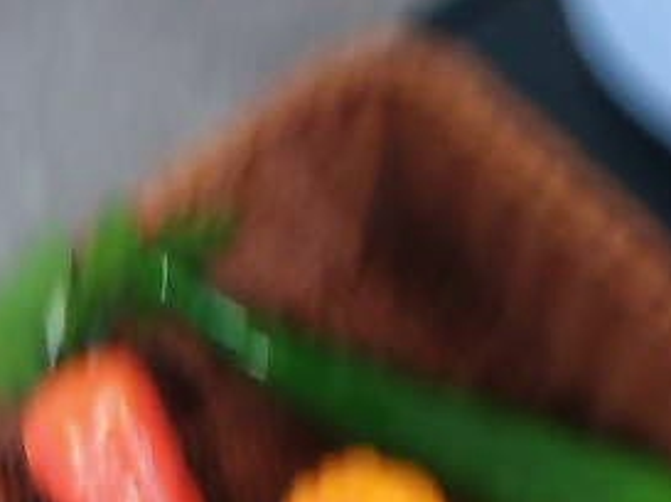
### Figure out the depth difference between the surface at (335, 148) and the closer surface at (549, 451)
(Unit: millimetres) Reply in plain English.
About 47 mm further away.

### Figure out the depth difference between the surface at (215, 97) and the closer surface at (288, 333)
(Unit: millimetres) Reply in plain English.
About 91 mm further away.

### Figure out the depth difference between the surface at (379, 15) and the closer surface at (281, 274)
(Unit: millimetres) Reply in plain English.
About 61 mm further away.

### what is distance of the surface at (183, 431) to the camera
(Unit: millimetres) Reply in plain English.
Depth: 328 mm.

